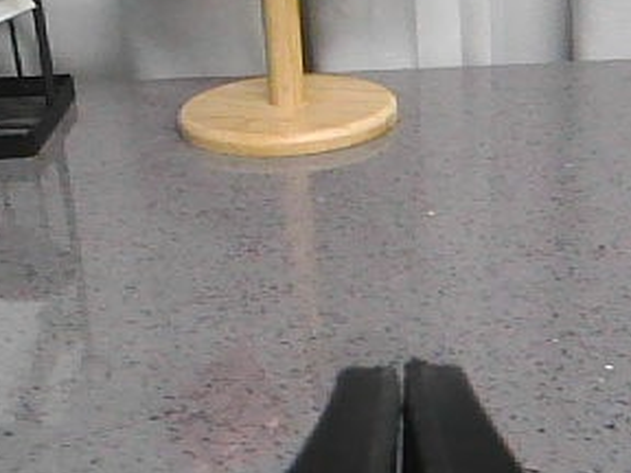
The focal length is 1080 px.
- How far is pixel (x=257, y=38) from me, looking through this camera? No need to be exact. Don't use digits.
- seventy-seven centimetres
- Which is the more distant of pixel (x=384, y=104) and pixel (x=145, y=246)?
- pixel (x=384, y=104)
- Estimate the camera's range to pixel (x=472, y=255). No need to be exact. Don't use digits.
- forty-seven centimetres
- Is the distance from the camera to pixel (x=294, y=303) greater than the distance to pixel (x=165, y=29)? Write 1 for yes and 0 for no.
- 0
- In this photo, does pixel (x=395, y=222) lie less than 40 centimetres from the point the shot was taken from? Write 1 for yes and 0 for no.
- 0
